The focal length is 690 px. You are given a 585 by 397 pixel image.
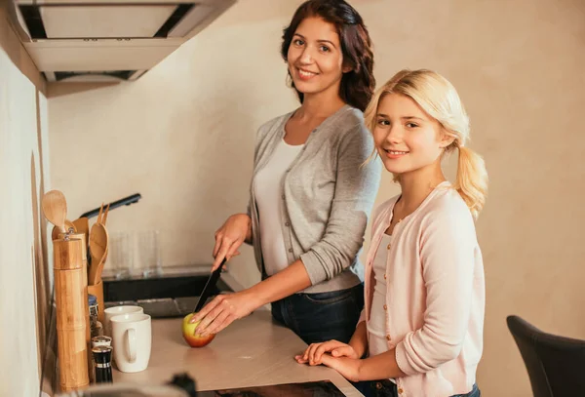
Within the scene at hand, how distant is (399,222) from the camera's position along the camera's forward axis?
140cm

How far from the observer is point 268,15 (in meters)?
2.38

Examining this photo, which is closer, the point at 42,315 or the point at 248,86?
the point at 42,315

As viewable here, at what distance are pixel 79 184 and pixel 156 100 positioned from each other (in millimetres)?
375

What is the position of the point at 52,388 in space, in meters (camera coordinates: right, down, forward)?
(-0.41, 0.33, 1.19)

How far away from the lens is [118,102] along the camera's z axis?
2.29 m

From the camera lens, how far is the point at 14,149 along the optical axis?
939mm

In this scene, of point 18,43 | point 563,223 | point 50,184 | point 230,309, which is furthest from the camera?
point 563,223

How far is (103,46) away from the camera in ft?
4.42

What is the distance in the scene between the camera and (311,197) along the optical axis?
1.68m

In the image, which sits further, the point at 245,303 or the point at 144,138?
the point at 144,138

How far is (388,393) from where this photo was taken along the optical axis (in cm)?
140

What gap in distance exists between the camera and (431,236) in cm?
129

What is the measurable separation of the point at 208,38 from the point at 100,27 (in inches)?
49.1

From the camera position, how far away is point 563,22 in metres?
2.59

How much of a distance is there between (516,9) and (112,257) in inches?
66.8

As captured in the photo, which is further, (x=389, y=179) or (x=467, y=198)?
(x=389, y=179)

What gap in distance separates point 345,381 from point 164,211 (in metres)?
1.27

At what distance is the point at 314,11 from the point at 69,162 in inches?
40.2

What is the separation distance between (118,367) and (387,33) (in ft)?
5.32

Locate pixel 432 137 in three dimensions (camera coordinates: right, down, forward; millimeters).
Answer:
(280, -123, 1389)

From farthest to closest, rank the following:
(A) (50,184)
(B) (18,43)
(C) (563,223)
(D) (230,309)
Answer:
(C) (563,223) → (A) (50,184) → (D) (230,309) → (B) (18,43)

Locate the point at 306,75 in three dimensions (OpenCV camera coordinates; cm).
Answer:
(3, -30, 171)
